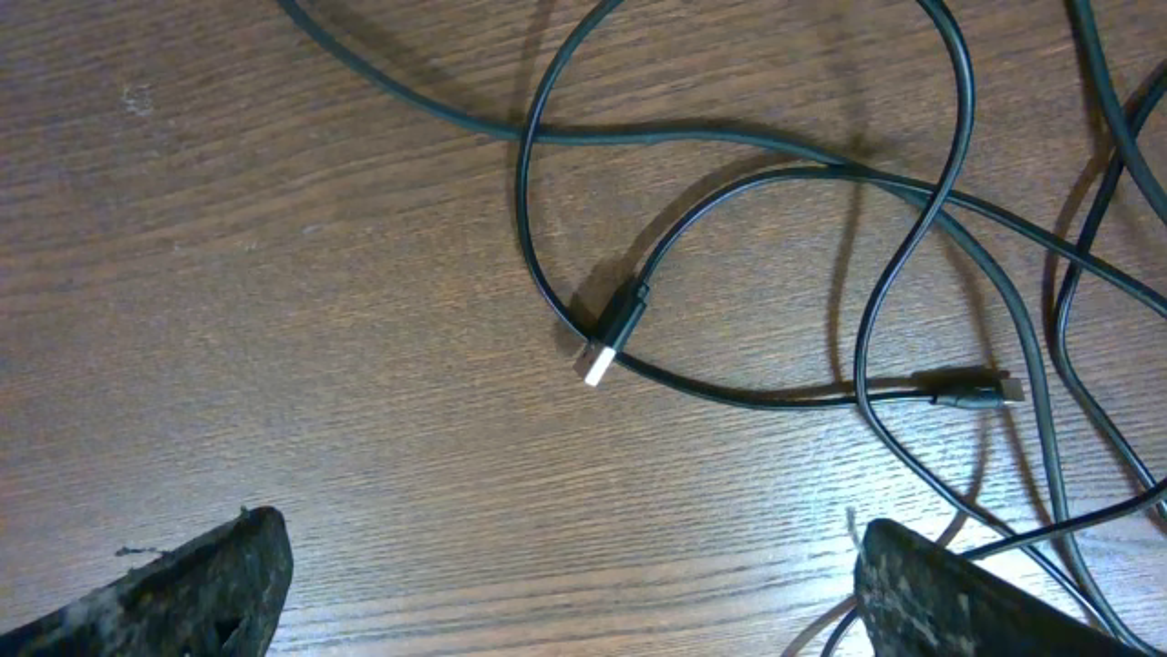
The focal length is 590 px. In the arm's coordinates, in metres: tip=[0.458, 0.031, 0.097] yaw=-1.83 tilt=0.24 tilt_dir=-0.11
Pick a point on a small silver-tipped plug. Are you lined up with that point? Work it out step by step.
Small silver-tipped plug: at (613, 344)
Spot straight below the gripper: (590, 378)
Offset right in the picture ~ 0.007 m
Offset up in the picture ~ 0.011 m
Picture right, in the arm's axes = (cos(yaw), sin(yaw)) = (cos(-1.83), sin(-1.83)) = (-0.256, -0.967)
Picture up, in the arm's axes = (-sin(yaw), cos(yaw)) = (0.967, -0.256)
Move = offset right * picture right + offset up * picture up = 0.007 * (-0.256, -0.967) + 0.011 * (0.967, -0.256) = (0.009, -0.010) m
New position = tip + move = (0.458, 0.031) + (0.009, -0.010) = (0.467, 0.021) m
Distance to move = sqrt(0.009**2 + (-0.010)**2) = 0.013 m
Lined up (within 0.02 m)? 0.013 < 0.02, so yes
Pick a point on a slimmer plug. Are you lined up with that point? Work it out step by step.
Slimmer plug: at (970, 387)
Spot straight below the gripper: (590, 378)
Offset right in the picture ~ 0.123 m
Offset up in the picture ~ -0.002 m
Picture right, in the arm's axes = (cos(yaw), sin(yaw)) = (cos(-1.83), sin(-1.83)) = (-0.256, -0.967)
Picture up, in the arm's axes = (-sin(yaw), cos(yaw)) = (0.967, -0.256)
Move = offset right * picture right + offset up * picture up = 0.123 * (-0.256, -0.967) + (-0.002) * (0.967, -0.256) = (-0.033, -0.118) m
New position = tip + move = (0.458, 0.031) + (-0.033, -0.118) = (0.425, -0.087) m
Distance to move = sqrt((-0.033)**2 + (-0.118)**2) = 0.123 m
Lined up (within 0.02 m)? 0.123 >= 0.02, so no
